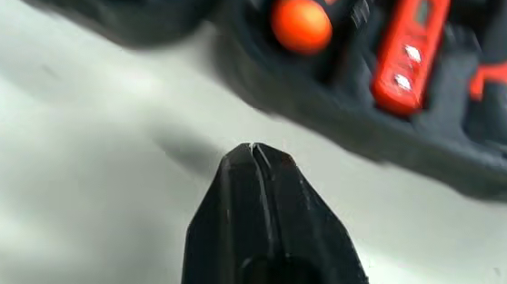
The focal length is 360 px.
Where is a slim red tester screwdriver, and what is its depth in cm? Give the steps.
Location: (406, 57)
Opposite edges: (395, 9), (444, 22)
Size in pixels = sqrt((444 - 395)^2 + (22 - 9)^2) = 51 px
Real size ≈ 1.8 cm
Distance = focal length * real size / size in pixels = 360 * 1.8 / 51 = 12.7 cm
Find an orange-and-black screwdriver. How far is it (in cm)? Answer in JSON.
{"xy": [317, 3], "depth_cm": 12.2}
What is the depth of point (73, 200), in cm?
11.3
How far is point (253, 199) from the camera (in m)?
0.068
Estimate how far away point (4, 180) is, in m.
0.116
